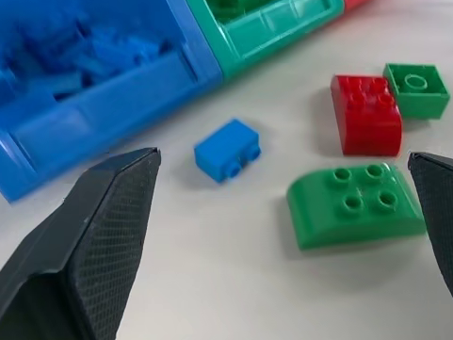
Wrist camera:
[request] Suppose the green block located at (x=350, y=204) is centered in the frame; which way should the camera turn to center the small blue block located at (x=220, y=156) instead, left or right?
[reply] left
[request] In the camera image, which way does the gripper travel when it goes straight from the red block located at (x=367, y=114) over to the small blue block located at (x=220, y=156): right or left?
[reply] left
